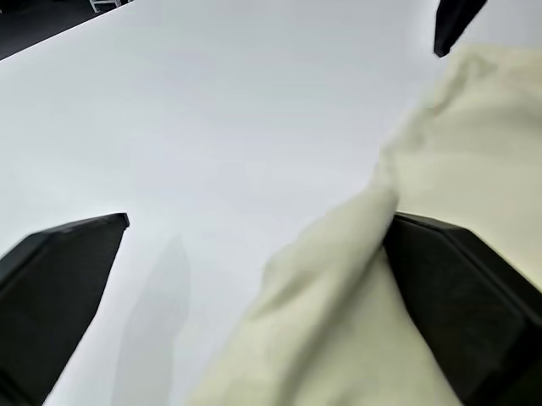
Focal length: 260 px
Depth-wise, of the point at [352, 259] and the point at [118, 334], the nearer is the point at [352, 259].
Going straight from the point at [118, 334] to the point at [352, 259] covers ninety-six millimetres.
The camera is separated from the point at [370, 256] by eighty-three millimetres.
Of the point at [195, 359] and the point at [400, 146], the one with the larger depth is the point at [400, 146].
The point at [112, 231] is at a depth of eighty-nine millimetres.
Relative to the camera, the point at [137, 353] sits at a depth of ninety-seven millimetres.
